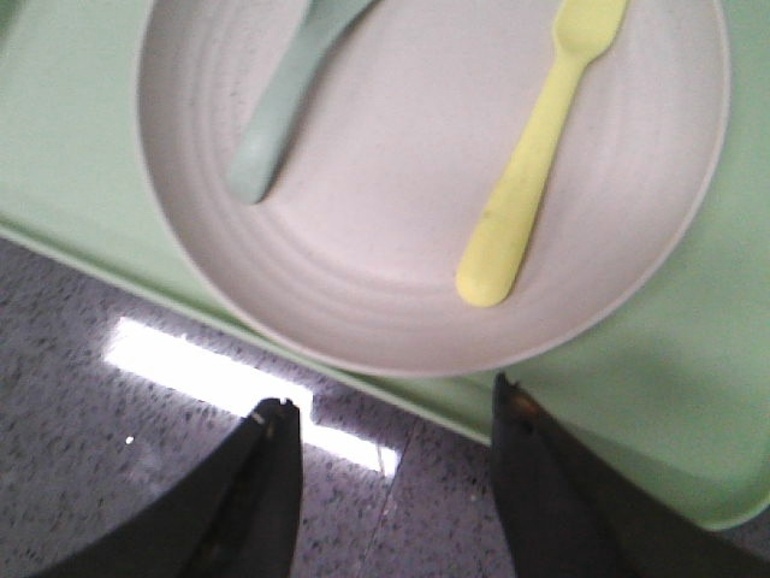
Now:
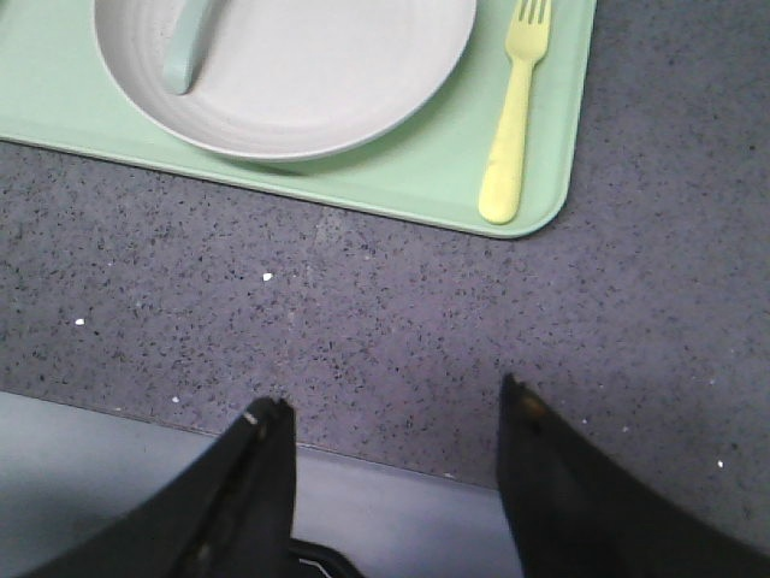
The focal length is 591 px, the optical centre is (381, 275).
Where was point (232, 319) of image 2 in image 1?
hidden
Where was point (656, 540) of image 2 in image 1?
on the gripper
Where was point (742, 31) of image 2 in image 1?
out of view
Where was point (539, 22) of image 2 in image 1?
out of view
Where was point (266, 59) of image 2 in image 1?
[376, 162]
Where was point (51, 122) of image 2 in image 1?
[69, 209]
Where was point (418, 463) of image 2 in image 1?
out of view
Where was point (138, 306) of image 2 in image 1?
hidden
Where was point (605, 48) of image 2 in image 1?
out of view
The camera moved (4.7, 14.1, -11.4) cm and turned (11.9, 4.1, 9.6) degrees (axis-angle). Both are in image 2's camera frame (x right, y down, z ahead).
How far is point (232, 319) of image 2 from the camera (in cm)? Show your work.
In image 1: hidden, so can't triangulate
Depth by eye ≈ 32.1 cm
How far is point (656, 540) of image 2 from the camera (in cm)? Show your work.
In image 1: it moves with the camera, so can't triangulate
Depth by eye ≈ 6.6 cm
